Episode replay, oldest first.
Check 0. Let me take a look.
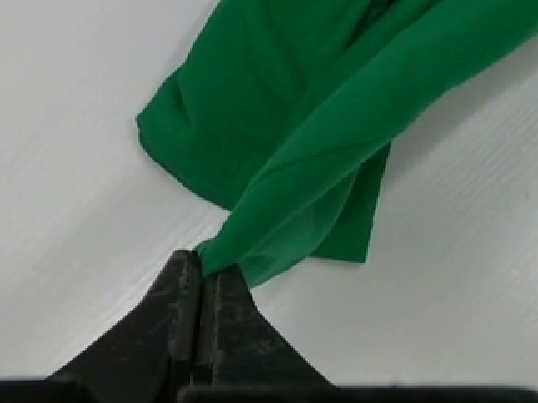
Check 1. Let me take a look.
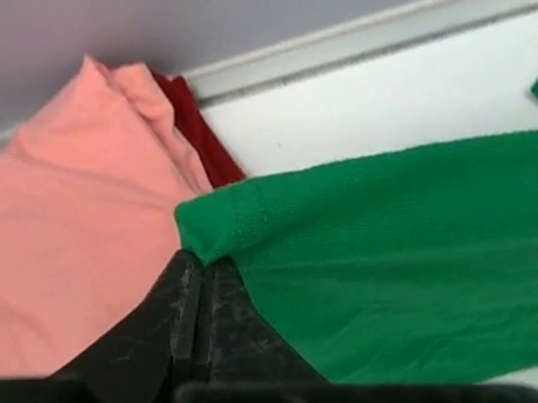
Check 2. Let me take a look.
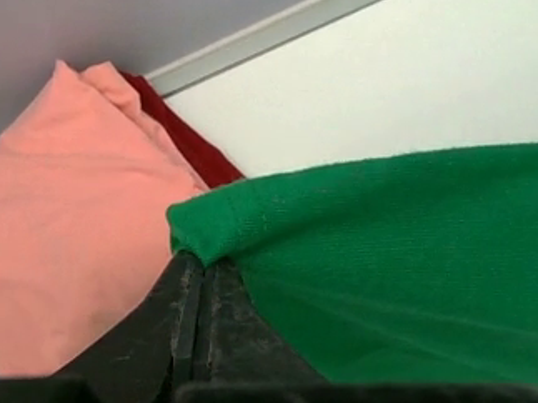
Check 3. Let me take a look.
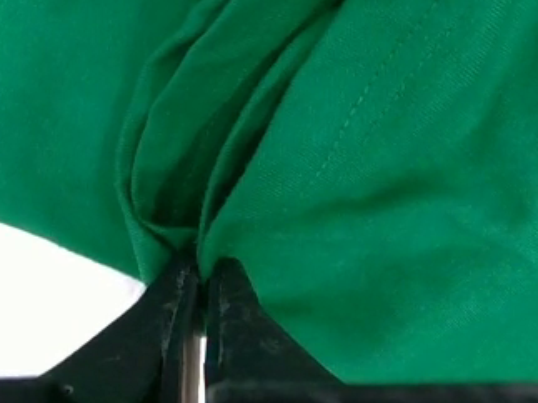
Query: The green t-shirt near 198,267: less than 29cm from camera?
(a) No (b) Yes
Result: (b) Yes
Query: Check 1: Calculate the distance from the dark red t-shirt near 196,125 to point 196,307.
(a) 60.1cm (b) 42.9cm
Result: (b) 42.9cm
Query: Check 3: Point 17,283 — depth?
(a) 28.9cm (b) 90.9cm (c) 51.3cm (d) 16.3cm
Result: (d) 16.3cm
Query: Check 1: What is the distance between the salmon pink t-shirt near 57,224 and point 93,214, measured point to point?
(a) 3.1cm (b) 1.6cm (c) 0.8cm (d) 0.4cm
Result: (a) 3.1cm
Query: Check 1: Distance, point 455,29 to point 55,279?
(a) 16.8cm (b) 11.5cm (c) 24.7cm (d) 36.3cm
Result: (d) 36.3cm
